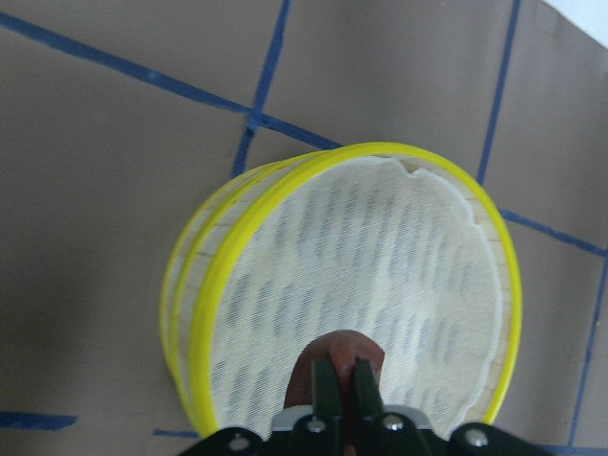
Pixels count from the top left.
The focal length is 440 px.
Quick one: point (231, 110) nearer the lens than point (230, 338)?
No.

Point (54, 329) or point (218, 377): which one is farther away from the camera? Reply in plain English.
Of point (54, 329) and point (218, 377), the one farther from the camera is point (54, 329).

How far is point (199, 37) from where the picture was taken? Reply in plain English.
The z-distance from the camera to point (199, 37) is 32.4 centimeters.

